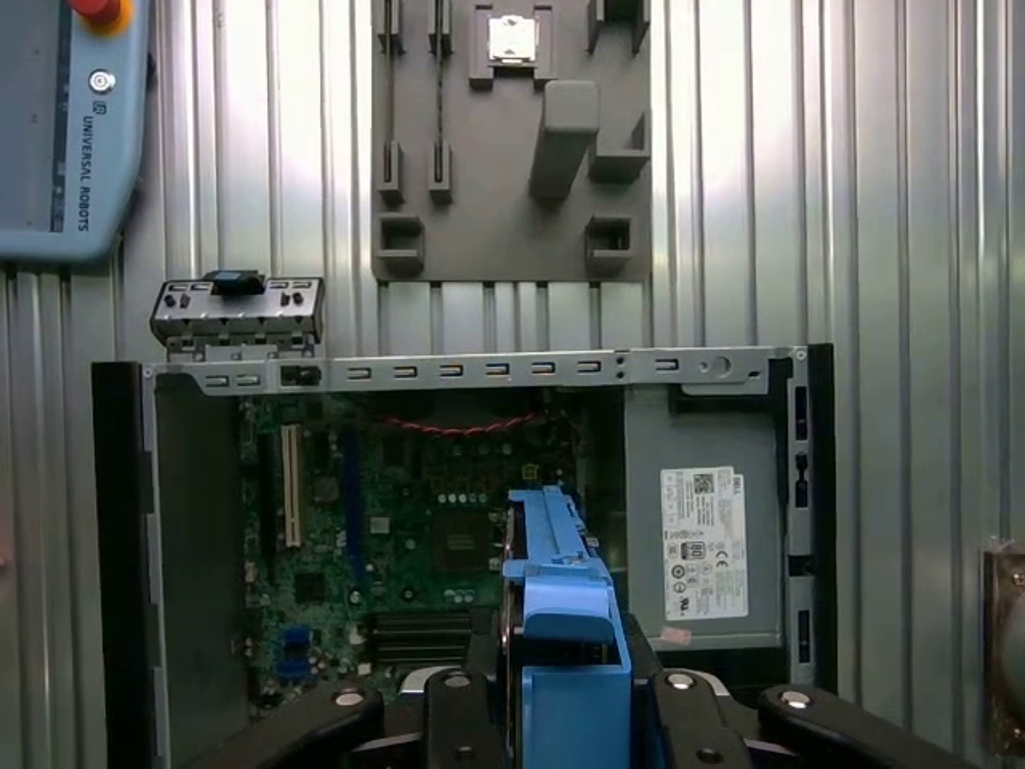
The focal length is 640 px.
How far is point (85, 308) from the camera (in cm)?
46.6
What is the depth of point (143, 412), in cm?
30.5
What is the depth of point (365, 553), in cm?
45.8
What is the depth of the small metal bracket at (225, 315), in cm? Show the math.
Real size ≈ 9.0 cm
Edge pixels: (152, 315), (321, 315)
Size in pixels = 321 − 152 = 169 px
Depth = focal length × real size ÷ size in pixels = 640 × 9.0 ÷ 169 = 34.1 cm
